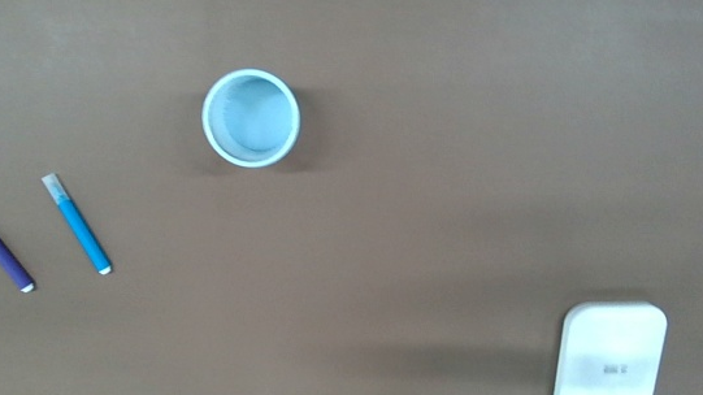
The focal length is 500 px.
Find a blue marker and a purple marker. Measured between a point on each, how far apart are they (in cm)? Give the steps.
Blue marker: at (57, 192), depth ~ 59.0 cm
Purple marker: at (3, 255), depth ~ 60.8 cm
Difference in the image plane ~ 10.6 cm
Depth difference = 60.8 - 59.0 = 1.8 cm
Straight-line distance = sqrt(difference in the image plane**2 + depth difference**2) = sqrt(10.6**2 + 1.8**2) = 10.8 cm
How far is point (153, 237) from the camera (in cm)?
60.8
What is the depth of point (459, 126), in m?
0.564
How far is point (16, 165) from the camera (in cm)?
58.7
